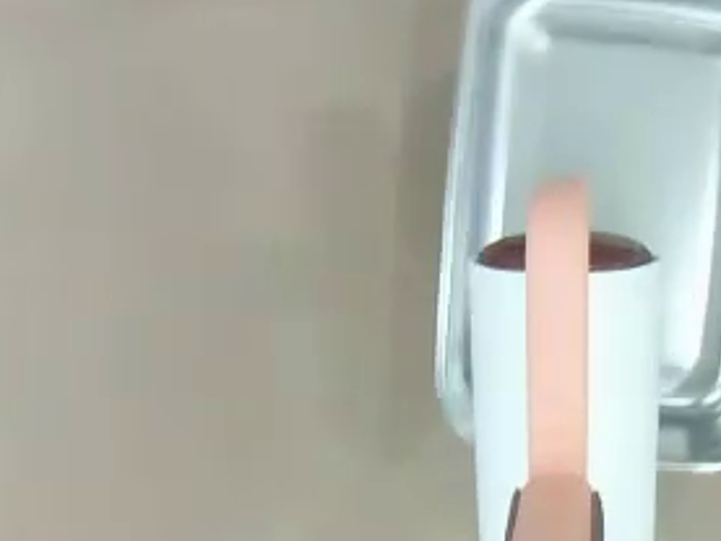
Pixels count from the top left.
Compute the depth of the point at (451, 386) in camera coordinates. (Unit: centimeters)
33.7 centimeters
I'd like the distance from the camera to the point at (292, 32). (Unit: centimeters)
39.1 centimeters
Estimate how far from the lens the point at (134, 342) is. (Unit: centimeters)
41.4 centimeters
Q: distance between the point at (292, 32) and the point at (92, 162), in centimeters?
10.5 centimeters
